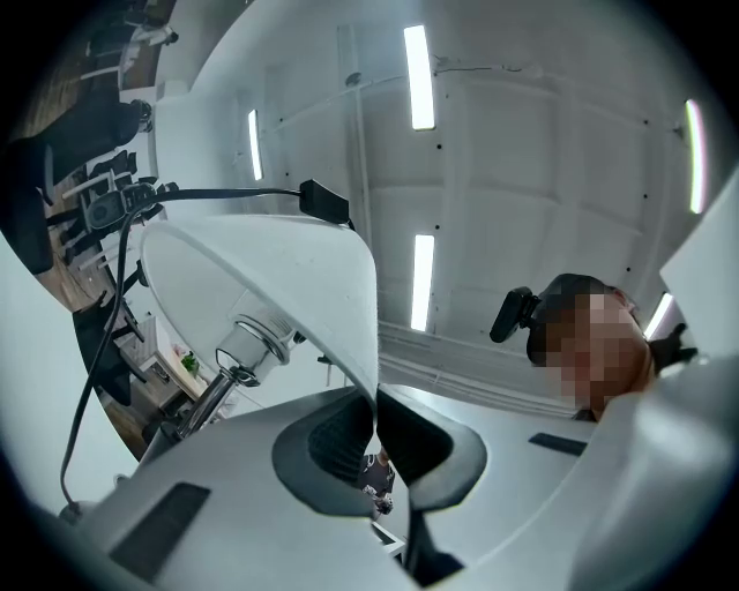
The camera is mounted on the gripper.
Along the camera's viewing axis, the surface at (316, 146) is 86.4 in out.
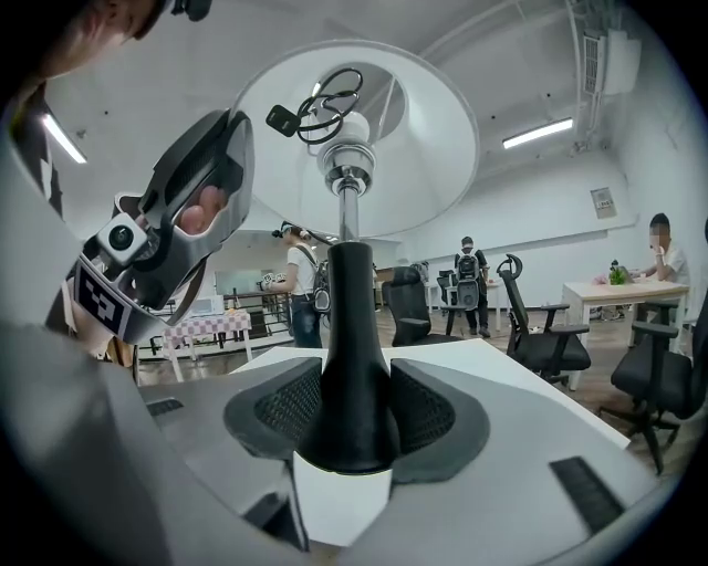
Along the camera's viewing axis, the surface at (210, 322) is 60.4 in out.
